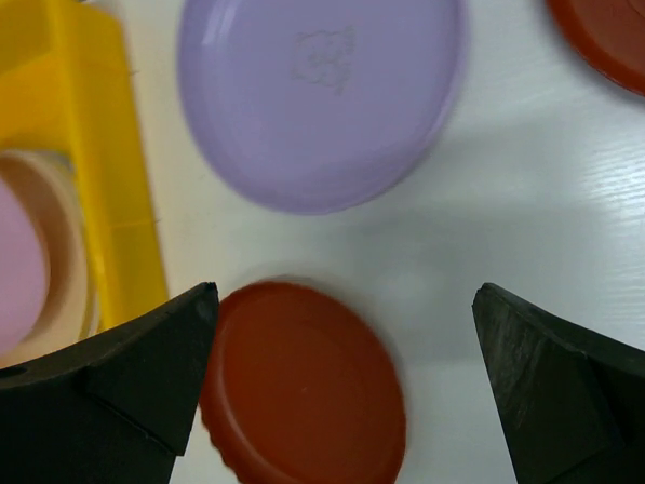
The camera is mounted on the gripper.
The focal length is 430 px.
how far is the red plate @ (622, 14) away from the gripper tips
Tell me briefly.
Answer: 0.194 meters in a straight line.
Give me the fingertip distance to the yellow bin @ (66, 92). Tell me briefly.
Answer: I'd put it at 0.272 meters.
The lilac plate @ (320, 70) is on the left or the right of the end effector? Tell me briefly.
Answer: I'm going with left.
How far in front of the tool tip does the lilac plate @ (320, 70) sit along the gripper's axis, ignoring sideways offset? Tell me briefly.
Answer: About 0.179 meters, forward only.
